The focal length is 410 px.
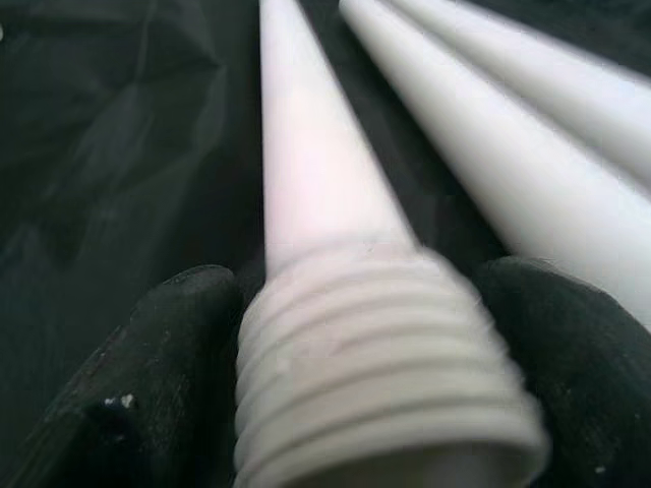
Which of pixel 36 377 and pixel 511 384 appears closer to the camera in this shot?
pixel 511 384

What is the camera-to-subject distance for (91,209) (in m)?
0.139

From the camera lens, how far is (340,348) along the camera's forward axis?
0.060m

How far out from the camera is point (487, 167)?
12.6 cm

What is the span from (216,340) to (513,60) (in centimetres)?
15.9

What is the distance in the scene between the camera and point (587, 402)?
2.35 inches

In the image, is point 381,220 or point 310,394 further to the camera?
point 381,220

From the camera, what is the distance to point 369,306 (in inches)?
2.54

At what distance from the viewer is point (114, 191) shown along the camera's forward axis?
0.147 m

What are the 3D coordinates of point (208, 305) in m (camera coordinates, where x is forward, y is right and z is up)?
(0.076, -0.022, -0.013)

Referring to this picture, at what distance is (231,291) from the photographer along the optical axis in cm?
8.7

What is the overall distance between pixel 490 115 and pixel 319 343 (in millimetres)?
107

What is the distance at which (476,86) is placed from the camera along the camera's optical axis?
15.0 cm

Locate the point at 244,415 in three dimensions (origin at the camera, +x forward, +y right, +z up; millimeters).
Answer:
(66, -13, -29)

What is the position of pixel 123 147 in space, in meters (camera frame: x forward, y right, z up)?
(0.166, -0.082, 0.036)

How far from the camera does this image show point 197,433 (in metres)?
0.067

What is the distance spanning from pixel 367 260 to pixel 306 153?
53mm

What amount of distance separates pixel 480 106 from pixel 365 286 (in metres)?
0.101

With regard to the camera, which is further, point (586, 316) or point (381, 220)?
point (381, 220)

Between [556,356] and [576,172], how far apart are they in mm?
63

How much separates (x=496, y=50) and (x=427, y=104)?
0.045 m
